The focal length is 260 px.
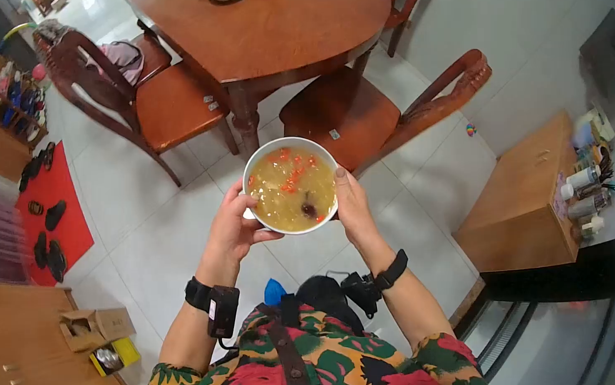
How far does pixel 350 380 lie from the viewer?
8.37 inches

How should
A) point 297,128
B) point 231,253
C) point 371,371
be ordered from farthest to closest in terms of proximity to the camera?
point 297,128, point 231,253, point 371,371

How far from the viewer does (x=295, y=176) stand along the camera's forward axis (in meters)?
0.400

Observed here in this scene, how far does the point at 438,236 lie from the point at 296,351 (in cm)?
129.3

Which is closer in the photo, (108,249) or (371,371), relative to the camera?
(371,371)

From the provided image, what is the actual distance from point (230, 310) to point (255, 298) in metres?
1.038

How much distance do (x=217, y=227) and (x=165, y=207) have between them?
109.0cm

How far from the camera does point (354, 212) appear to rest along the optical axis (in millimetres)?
369

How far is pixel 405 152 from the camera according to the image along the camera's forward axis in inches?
60.24

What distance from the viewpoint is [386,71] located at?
1751mm

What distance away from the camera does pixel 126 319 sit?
40.08 inches

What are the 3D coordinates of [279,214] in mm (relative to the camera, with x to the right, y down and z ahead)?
(-42, 33, 380)

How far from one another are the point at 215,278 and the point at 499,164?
7.145ft

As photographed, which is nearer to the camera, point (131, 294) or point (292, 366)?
point (292, 366)

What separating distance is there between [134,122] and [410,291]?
1284mm

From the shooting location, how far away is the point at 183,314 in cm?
28.4

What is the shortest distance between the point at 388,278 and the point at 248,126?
2.440 feet

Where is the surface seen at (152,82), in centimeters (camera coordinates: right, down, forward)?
(-76.1, -54.4, 101.0)

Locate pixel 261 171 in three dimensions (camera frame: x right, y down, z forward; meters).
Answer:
(-0.072, -0.032, 0.391)

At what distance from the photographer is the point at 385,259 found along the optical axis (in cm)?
34.9

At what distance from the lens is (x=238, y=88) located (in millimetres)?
740

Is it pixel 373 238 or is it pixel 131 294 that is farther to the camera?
pixel 131 294

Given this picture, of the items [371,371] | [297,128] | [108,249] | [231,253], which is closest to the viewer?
[371,371]
